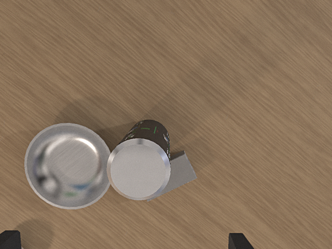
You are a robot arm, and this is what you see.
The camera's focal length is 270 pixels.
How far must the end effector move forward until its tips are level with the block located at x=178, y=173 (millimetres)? 212 millimetres.
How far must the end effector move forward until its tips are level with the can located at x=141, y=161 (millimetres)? 97 millimetres.
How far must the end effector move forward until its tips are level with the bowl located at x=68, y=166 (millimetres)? 224 millimetres.
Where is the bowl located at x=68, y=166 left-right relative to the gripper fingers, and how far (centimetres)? Left: 11.5 centimetres.
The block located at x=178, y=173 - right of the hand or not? Yep.
